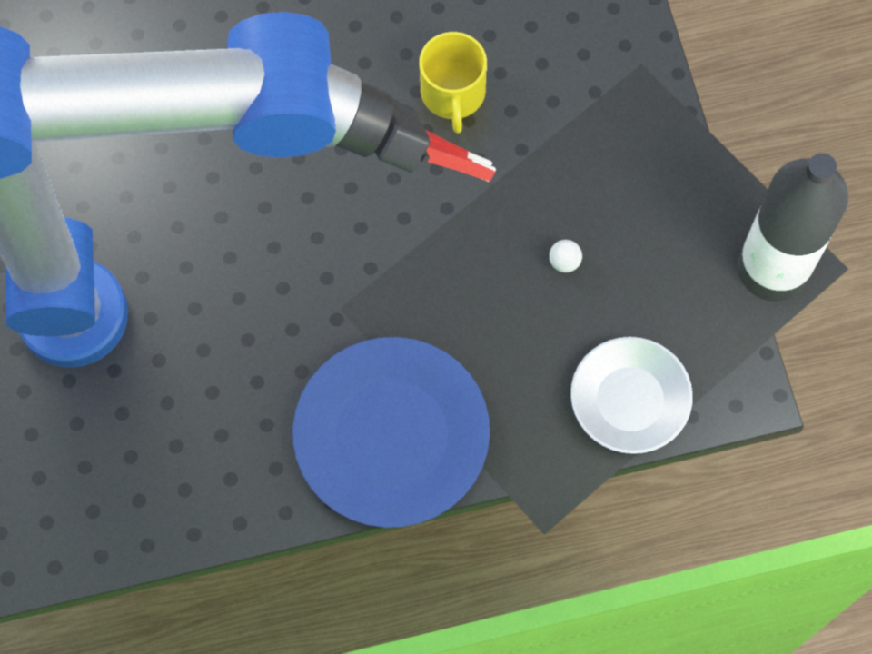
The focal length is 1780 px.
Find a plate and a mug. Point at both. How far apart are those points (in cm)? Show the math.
Plate: pixel (391, 431), depth ≈ 213.0 cm
Mug: pixel (452, 76), depth ≈ 228.2 cm
Gap in the image plane ≈ 45.4 cm
Depth gap = 228.2 - 213.0 = 15.2 cm
Total distance = √(gap in the image plane² + depth gap²) = √(45.4² + 15.2²) = 47.9 cm
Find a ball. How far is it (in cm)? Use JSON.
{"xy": [565, 255], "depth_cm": 216.4}
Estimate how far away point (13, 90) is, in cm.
159.9
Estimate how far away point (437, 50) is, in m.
2.25
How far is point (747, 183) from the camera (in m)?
2.23
